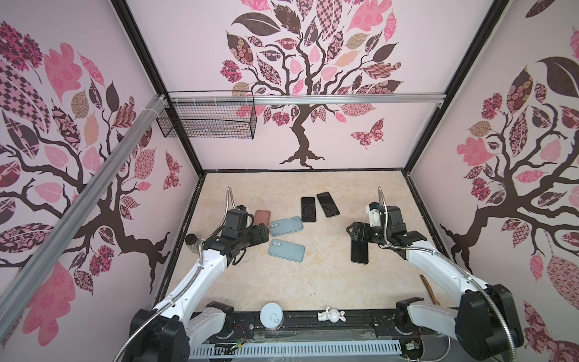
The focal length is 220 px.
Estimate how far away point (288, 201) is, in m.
1.100
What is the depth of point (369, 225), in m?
0.782
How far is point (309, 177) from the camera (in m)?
1.212
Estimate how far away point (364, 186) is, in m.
1.170
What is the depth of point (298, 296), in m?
0.819
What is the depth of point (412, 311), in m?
0.631
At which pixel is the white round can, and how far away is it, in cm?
(271, 317), 72.1 cm
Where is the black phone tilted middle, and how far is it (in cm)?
(327, 202), 108.3 cm
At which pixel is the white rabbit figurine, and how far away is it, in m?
(332, 315), 0.746 m
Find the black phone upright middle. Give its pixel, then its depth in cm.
(308, 204), 109.2 cm
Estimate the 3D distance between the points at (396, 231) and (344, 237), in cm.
33.1
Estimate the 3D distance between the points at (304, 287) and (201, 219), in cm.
57.0
